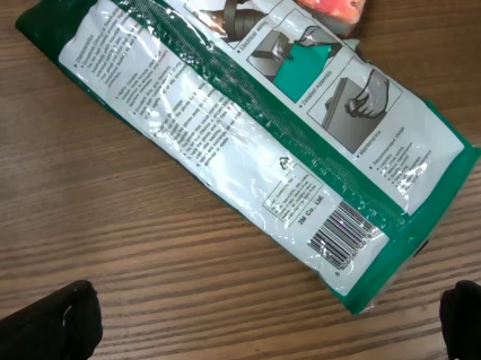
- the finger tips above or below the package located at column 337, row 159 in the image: Below.
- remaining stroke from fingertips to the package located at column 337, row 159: 134 mm.
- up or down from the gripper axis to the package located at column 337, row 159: Down.
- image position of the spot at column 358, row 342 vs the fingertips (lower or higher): Lower.
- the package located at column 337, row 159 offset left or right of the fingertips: 37 mm right.
